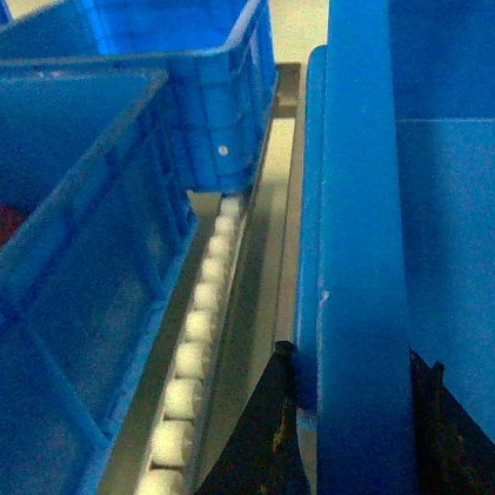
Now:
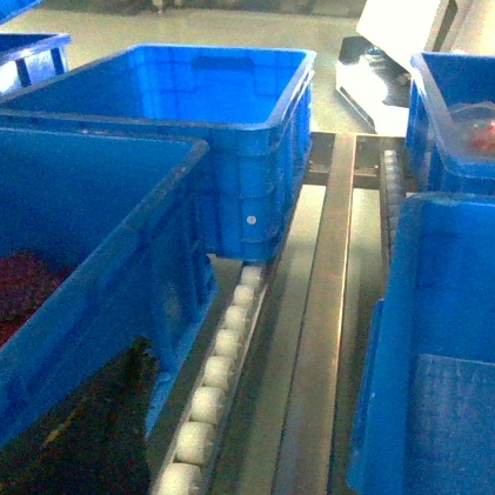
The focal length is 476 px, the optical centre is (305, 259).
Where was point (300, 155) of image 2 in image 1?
[267, 88]
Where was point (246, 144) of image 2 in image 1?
[206, 70]
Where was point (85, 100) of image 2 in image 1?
[37, 50]
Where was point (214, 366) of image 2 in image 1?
[203, 291]
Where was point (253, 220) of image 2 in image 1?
[224, 150]
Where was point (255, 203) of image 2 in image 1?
[225, 133]
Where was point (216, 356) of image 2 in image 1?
[204, 283]
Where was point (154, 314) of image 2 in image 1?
[137, 244]
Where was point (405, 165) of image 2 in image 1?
hidden
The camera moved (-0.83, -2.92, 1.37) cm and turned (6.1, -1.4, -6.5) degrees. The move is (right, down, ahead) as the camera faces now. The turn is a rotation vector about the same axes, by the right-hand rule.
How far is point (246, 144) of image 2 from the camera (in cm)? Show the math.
In image 1: (206, 70)
Lens distortion: small
With the camera's turn undone = (206, 70) rotated by (-6.1, 1.4, 6.5) degrees = (240, 118)
Parallax in y = 118 - 144 = -26 px
Pixels from centre = 118 - 259 = -141 px
Depth = (focal length × move down - pixels from centre × move ahead) / parallax = (476 × (-2.92) - (-141) × 1.37) / (-26) = (-1389.92 - (-193.17)) / (-26) = -1196.75 / (-26) = 46.0 cm
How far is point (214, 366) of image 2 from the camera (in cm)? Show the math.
In image 1: (203, 291)
Lens distortion: small
With the camera's turn undone = (203, 291) rotated by (-6.1, 1.4, 6.5) degrees = (208, 331)
Parallax in y = 331 - 366 = -35 px
Pixels from centre = 331 - 259 = 72 px
Depth = (focal length × move down - pixels from centre × move ahead) / parallax = (476 × (-2.92) - 72 × 1.37) / (-35) = (-1389.92 - 98.64) / (-35) = -1488.56 / (-35) = 42.5 cm
